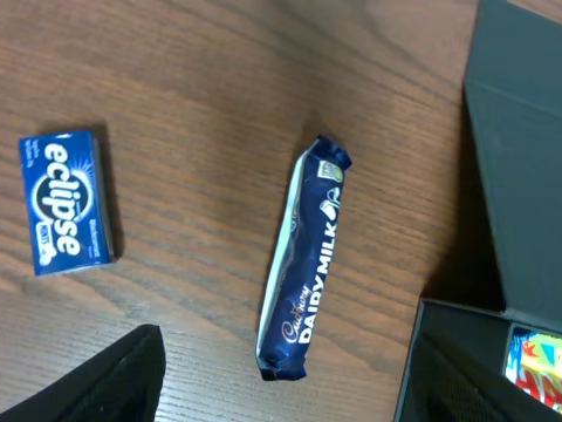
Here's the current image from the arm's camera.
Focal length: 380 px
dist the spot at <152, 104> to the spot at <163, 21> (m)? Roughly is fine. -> That's roughly 0.06 m.
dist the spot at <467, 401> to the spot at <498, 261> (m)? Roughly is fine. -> That's roughly 0.15 m.
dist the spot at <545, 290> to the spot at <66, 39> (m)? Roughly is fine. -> That's roughly 0.31 m.
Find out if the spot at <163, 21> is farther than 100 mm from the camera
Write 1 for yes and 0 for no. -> 1
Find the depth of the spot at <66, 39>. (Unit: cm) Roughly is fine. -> The spot at <66, 39> sits about 24 cm away.
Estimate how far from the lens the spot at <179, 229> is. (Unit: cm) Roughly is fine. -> Depth: 24 cm.
